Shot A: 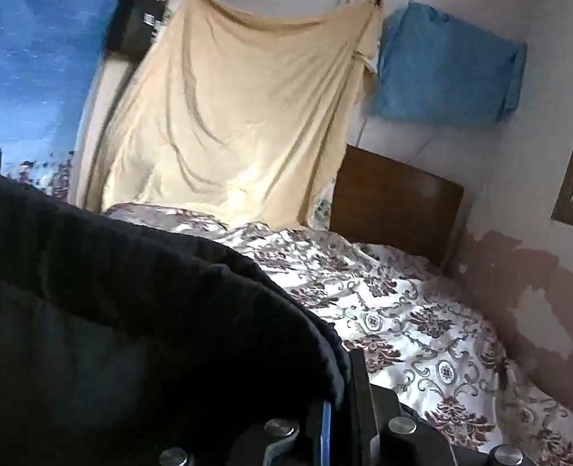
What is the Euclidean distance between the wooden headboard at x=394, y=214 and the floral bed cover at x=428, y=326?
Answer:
95.3 centimetres
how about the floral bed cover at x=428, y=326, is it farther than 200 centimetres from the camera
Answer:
no
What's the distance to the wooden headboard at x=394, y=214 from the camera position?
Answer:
181.4 centimetres
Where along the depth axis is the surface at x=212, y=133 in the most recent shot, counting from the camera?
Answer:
156.2 centimetres
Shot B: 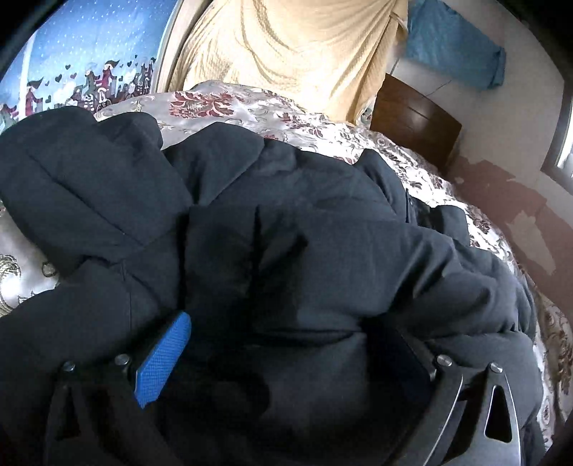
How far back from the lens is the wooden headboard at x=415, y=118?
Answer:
113.1 centimetres
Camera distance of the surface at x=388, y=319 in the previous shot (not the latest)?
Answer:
97.5 centimetres
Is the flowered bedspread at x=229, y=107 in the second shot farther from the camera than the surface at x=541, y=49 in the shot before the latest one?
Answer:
no
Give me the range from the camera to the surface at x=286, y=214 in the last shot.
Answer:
11.7 centimetres
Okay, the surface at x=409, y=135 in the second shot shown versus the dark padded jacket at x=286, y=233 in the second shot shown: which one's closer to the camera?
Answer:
the dark padded jacket at x=286, y=233 in the second shot shown
